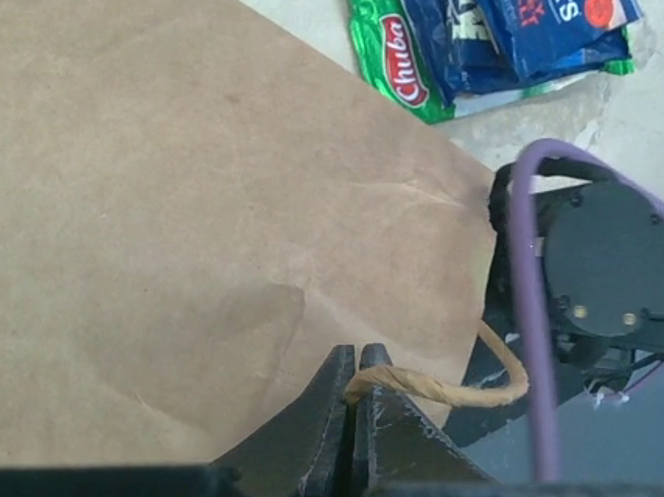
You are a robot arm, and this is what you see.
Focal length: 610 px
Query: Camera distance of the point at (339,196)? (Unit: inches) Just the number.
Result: 6.8
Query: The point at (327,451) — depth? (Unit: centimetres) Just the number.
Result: 8.2
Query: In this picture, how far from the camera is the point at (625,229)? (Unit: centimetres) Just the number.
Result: 20.9
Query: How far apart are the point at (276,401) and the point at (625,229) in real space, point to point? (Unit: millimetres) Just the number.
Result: 139
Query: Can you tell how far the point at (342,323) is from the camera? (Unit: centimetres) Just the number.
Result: 16.3
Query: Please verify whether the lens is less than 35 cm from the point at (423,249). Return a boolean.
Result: True
